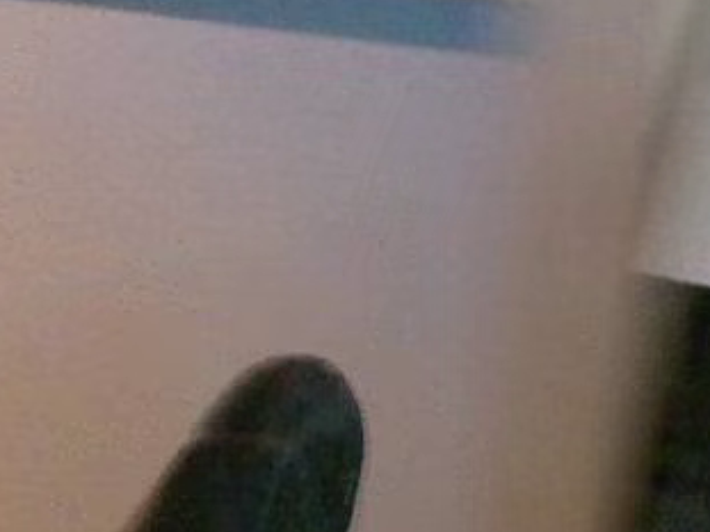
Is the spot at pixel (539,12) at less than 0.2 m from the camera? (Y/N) N
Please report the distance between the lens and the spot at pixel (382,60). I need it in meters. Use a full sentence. From where the picture was taken, the spot at pixel (382,60) is about 0.467 m away.
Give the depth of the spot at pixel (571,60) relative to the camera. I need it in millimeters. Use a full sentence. The distance from the camera to the spot at pixel (571,60) is 423 mm.
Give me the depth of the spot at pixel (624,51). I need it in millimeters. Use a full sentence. Along the camera's viewing axis, the spot at pixel (624,51) is 409 mm out.
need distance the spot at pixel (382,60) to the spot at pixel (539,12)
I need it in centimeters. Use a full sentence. The segment joining the spot at pixel (382,60) and the spot at pixel (539,12) has a length of 8.5 cm.
